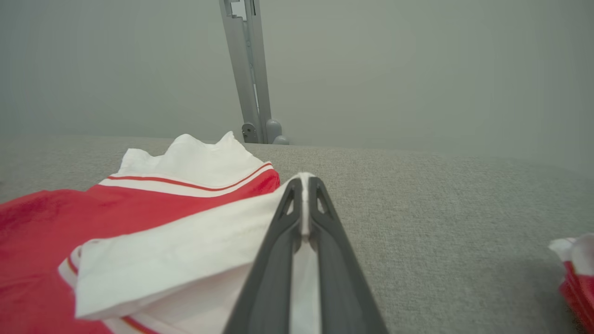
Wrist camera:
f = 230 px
Tell me which of the grey metal post at x=248, y=70 and the spot at pixel x=393, y=60 sits nearer to the lens.
A. the spot at pixel x=393, y=60
B. the grey metal post at x=248, y=70
Answer:
A
Which one's further back, the spot at pixel x=56, y=114 or the spot at pixel x=299, y=95?
A. the spot at pixel x=299, y=95
B. the spot at pixel x=56, y=114
Answer:
B
If you measured straight from the grey metal post at x=248, y=70 to the spot at pixel x=510, y=176 with a ruler, what would you get?
A. 458 mm
B. 117 mm
C. 232 mm
Answer:
A
Tell me how far into the scene the spot at pixel x=221, y=92 sits, measured from the camera.
A. 1767 mm
B. 953 mm
C. 514 mm
D. 3277 mm
Answer:
C
Tell me how far it is between the spot at pixel x=183, y=116 and the spot at pixel x=299, y=95.
A. 605 mm
B. 295 mm
Answer:
B
Straight-line distance, the spot at pixel x=352, y=207 to the spot at pixel x=56, y=114?
A. 834 mm
B. 3693 mm
C. 396 mm
D. 1755 mm
Answer:
A
